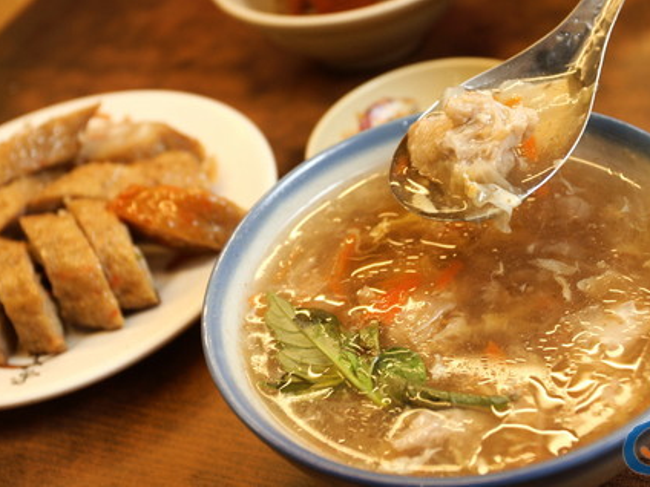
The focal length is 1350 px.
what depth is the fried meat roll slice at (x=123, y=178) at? Its depth is about 0.44m.
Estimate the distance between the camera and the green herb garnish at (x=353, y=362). Looks like 0.32m.
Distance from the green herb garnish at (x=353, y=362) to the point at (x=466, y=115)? Somewhere around 0.07m.
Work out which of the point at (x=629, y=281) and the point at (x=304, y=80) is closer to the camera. Looks like the point at (x=629, y=281).
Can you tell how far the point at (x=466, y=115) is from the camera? 0.34m from the camera.
